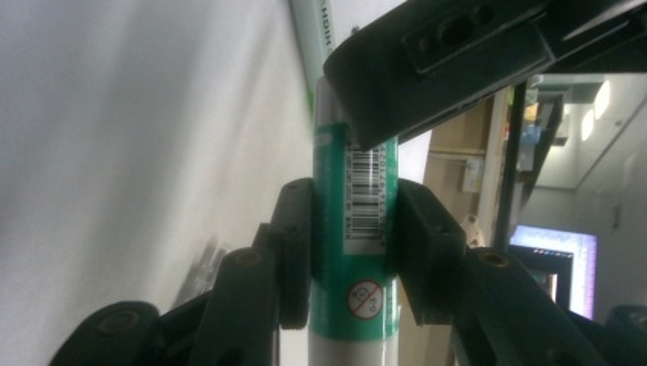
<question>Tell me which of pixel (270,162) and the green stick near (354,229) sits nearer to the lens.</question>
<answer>green stick near (354,229)</answer>
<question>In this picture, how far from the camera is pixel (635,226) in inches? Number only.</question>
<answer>92</answer>
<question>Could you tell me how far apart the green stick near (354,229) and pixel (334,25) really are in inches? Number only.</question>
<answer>7</answer>
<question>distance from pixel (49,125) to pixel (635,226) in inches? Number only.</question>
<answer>127</answer>
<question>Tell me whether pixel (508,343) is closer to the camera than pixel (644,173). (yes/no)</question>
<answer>Yes.</answer>
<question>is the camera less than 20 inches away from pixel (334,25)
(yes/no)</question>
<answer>Yes.</answer>
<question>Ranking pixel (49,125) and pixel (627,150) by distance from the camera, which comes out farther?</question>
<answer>pixel (627,150)</answer>
